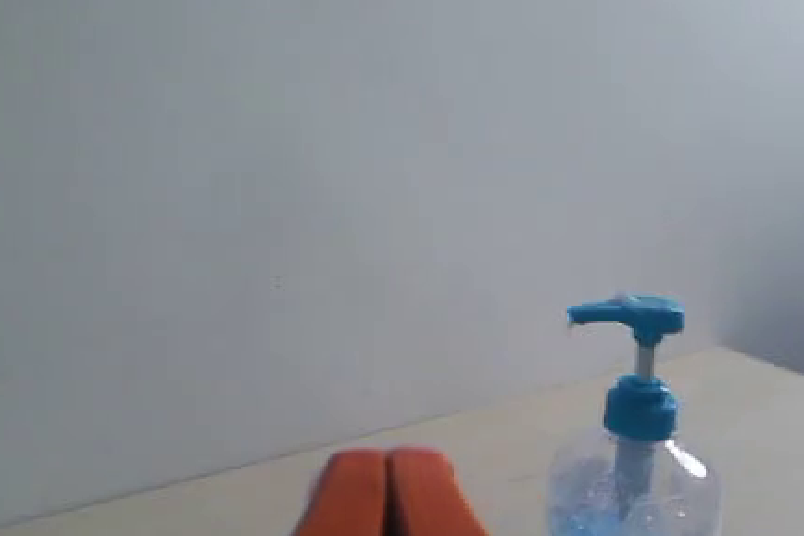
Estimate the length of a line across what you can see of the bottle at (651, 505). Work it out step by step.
True size: about 8.2 cm
Opposite edges: (549, 495), (717, 512)
Size in pixels = sqrt((717 - 549)^2 + (512 - 495)^2) = 169 px
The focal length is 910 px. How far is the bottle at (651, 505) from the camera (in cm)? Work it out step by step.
Depth = focal length * true size / size in pixels = 910 * 8.2 / 169 = 44.2 cm
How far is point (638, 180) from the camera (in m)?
1.020
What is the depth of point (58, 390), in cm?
71.1
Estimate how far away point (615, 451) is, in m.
0.465
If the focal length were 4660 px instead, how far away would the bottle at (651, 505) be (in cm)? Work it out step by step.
Depth = focal length * true size / size in pixels = 4660 * 8.2 / 169 = 226.1 cm
